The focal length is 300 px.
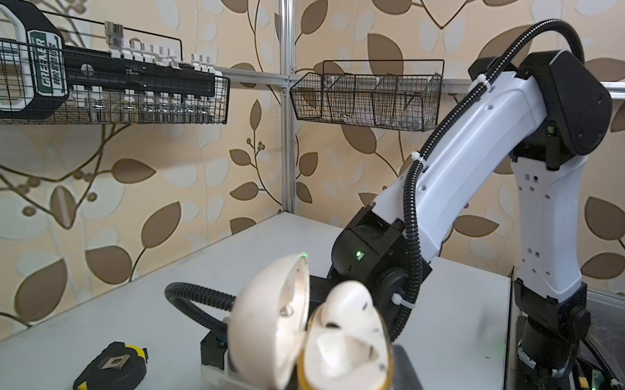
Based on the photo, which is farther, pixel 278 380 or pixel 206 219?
pixel 206 219

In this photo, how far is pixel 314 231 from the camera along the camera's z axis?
901mm

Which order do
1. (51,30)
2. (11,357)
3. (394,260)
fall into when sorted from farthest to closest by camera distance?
(11,357) → (51,30) → (394,260)

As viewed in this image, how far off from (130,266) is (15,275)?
180 millimetres

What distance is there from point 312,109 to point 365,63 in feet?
0.681

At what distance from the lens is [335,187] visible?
0.993 meters

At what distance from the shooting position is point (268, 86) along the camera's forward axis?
0.949 m

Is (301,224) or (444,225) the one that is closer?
(444,225)

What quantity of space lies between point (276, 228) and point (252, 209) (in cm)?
11.2

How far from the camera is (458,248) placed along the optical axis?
790 millimetres

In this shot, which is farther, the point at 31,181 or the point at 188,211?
the point at 188,211

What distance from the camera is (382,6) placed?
30.46 inches

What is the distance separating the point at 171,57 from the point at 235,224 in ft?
1.641

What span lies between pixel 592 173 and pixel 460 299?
388mm

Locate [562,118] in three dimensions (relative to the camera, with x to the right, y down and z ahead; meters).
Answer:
(0.242, -0.069, 0.263)

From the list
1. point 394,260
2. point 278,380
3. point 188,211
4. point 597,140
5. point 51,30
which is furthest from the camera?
point 188,211

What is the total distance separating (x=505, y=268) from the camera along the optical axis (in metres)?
0.725

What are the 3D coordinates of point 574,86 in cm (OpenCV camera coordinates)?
(25.2, -9.8, 26.1)

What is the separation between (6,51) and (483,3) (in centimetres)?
81.9

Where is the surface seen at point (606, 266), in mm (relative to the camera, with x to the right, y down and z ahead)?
(659, 149, 603)

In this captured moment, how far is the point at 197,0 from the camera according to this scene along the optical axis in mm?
726

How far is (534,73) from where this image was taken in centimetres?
26.2

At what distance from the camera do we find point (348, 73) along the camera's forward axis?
2.766ft
